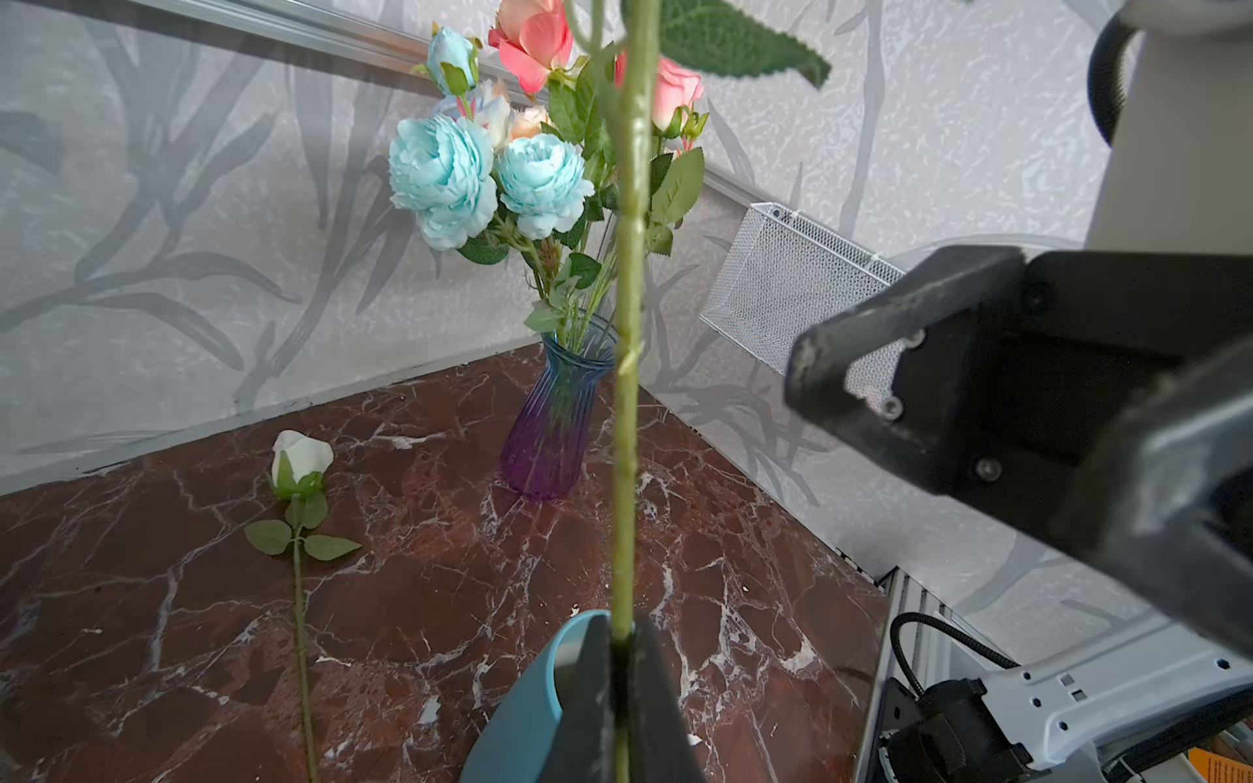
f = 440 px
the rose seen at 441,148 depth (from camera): 25.6 cm.
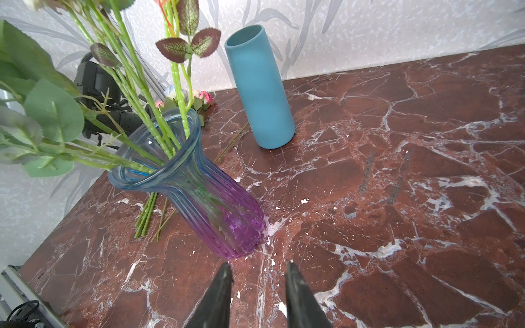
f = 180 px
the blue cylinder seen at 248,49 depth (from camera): 28.6 cm.
